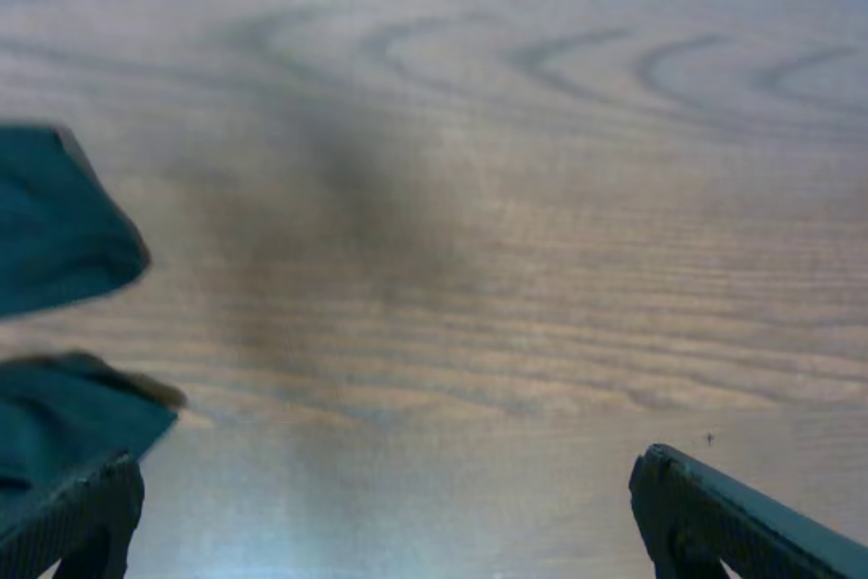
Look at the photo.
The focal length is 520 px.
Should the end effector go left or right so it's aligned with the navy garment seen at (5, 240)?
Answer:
Left.
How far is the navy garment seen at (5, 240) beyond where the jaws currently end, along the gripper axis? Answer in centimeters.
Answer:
17.8 cm.
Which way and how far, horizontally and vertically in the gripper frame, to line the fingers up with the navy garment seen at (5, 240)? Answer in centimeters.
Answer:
19.7 cm to the left / 2.2 cm down.
